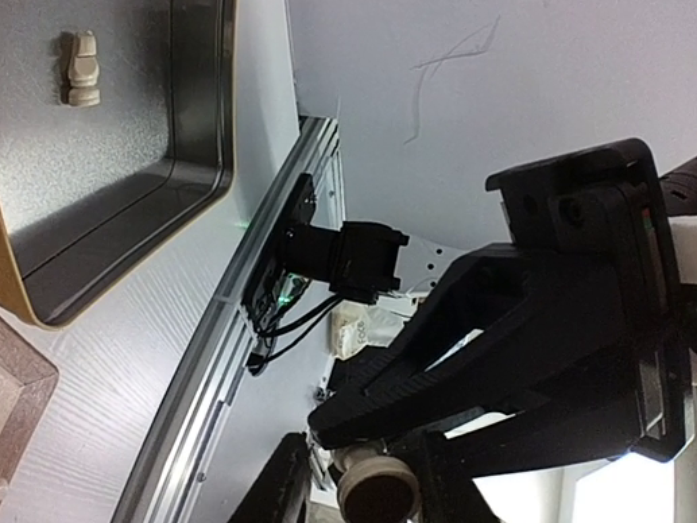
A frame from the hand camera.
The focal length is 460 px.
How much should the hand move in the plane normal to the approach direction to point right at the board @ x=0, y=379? Left 167 mm, then down 45 mm.
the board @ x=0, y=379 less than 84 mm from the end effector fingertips No.
